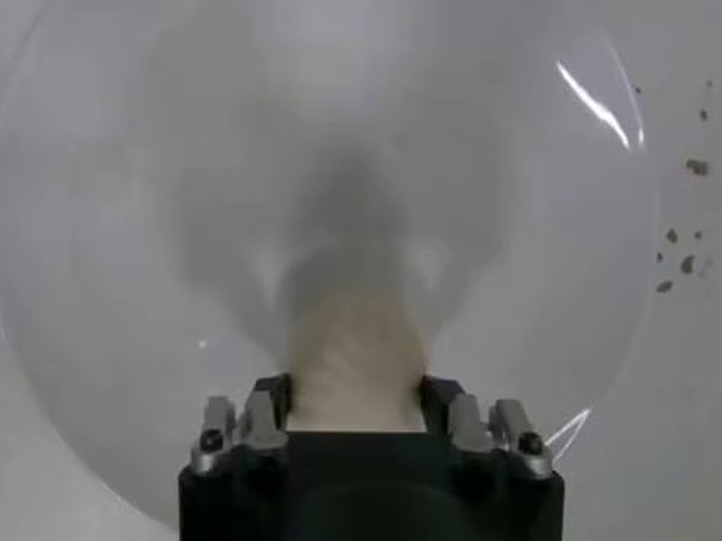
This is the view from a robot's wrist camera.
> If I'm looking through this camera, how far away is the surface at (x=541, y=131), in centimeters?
25.8
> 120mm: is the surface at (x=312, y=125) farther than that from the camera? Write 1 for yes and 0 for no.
1
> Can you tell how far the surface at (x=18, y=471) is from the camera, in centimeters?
22.3
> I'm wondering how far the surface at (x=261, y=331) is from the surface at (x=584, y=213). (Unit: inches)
7.2
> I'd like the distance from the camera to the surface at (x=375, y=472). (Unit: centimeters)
14.7
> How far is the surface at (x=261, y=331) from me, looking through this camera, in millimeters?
239
